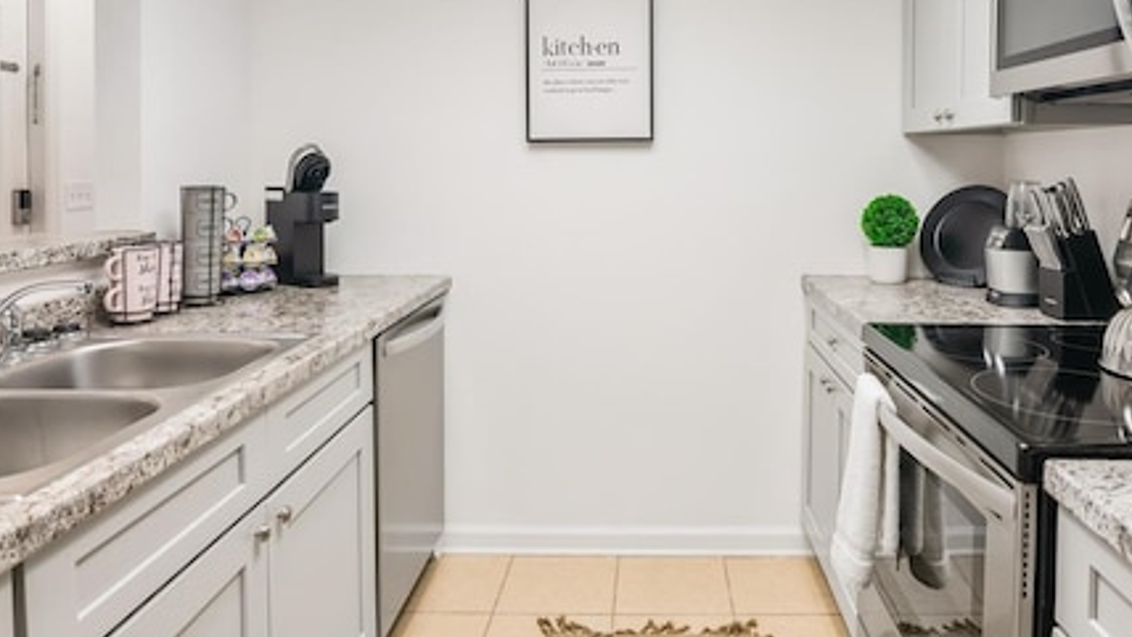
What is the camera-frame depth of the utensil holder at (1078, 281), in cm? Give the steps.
Opposite edges: (1087, 229), (1087, 321)
Real size across the view: about 21.5 cm
Size in pixels = 321 - 229 = 92 px
Focal length: about 830 px
Depth = focal length * real size / size in pixels = 830 * 21.5 / 92 = 194.0 cm
